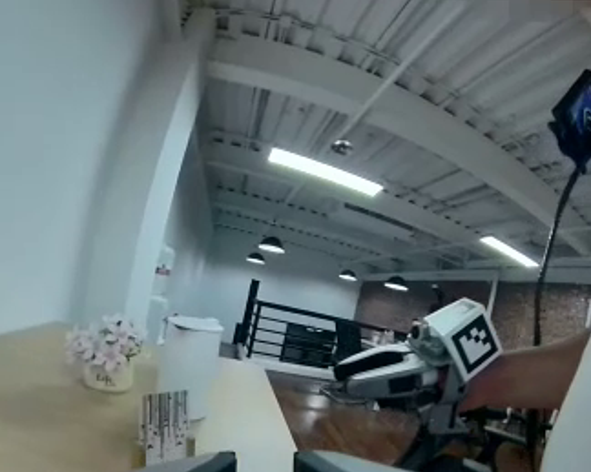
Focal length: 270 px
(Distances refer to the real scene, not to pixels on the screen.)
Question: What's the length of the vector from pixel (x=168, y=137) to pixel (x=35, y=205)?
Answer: Around 87.6 centimeters.

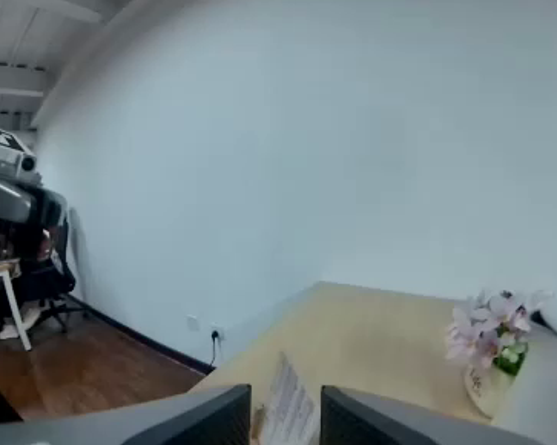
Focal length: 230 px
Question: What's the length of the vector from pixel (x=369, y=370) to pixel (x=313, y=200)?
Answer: Around 63.4 centimeters.

